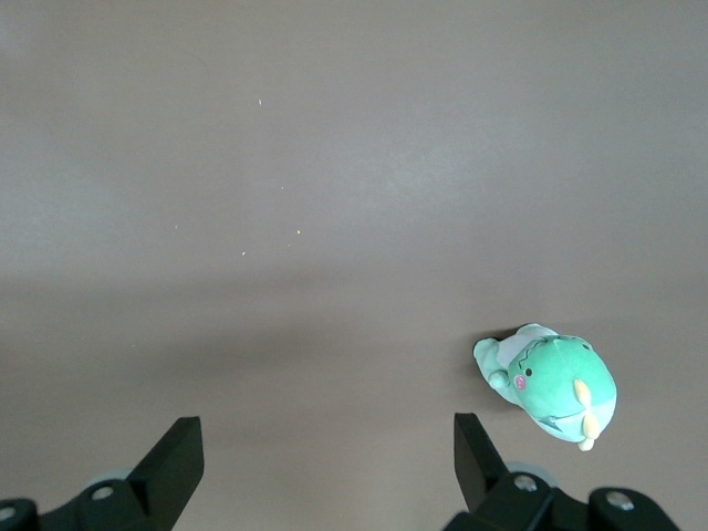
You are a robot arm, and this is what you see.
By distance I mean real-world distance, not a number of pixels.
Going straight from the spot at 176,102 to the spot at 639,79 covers 616 millimetres.
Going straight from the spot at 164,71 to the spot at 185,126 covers 74 millimetres.
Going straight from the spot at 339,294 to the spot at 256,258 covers 124 millimetres.
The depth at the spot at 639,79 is 566 millimetres.
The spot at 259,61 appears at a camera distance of 554 millimetres.
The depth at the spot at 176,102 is 558 millimetres.
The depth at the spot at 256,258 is 588 millimetres.
